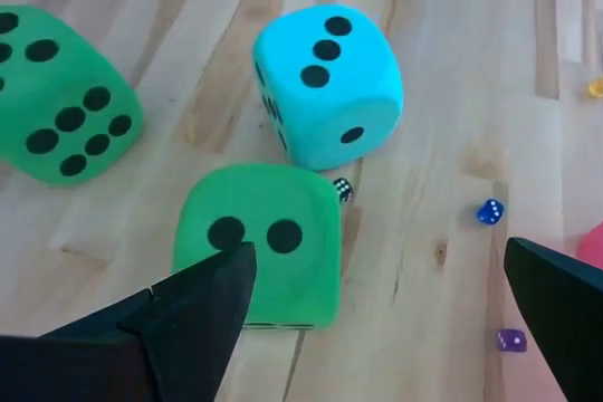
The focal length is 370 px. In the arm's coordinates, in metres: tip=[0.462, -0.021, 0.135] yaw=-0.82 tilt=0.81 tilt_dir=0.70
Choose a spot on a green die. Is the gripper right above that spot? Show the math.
Green die: pixel (70, 109)
Going straight down, the gripper lands at: (360, 323)
Offset right in the image ≈ -0.173 m
Offset up in the image ≈ 0.105 m
Image right, in the arm's axes = (cos(yaw), sin(yaw)) = (cos(-0.82), sin(-0.82)) = (0.682, -0.731)
Image up, in the arm's axes = (-sin(yaw), cos(yaw)) = (0.731, 0.682)
Move = offset right × image right + offset up × image up = -0.173 × (0.682, -0.731) + 0.105 × (0.731, 0.682) = (-0.041, 0.198) m
Target = tip + move = (0.462, -0.021) + (-0.041, 0.198) = (0.421, 0.177) m
Distance to move = √((-0.041)² + 0.198²) = 0.202 m
Lined up (within 0.02 m)? 0.202 ≥ 0.02, so no
